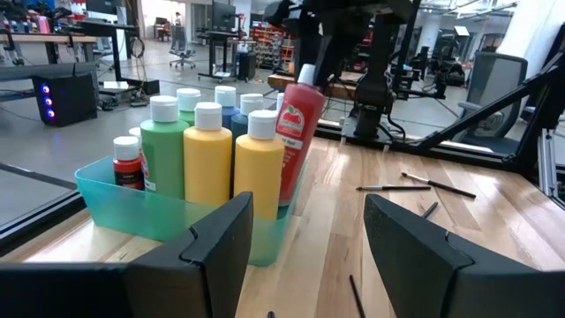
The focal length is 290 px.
* **the surface at x=274, y=249 range from camera (centimeters):** 32.0
* **the surface at x=229, y=98 range from camera (centimeters):** 34.8
* **the surface at x=328, y=155 range from camera (centimeters):** 67.9
* **the surface at x=380, y=302 range from camera (centimeters):** 29.9
* **the surface at x=446, y=187 range from camera (centimeters):** 57.1
